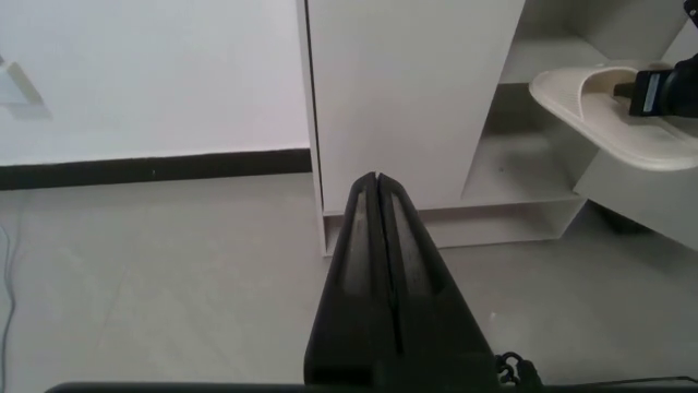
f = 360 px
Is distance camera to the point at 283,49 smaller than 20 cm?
No
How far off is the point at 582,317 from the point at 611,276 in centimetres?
9.9 cm
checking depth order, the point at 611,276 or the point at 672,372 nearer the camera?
The point at 672,372
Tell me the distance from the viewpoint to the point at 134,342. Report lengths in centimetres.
49.2 cm
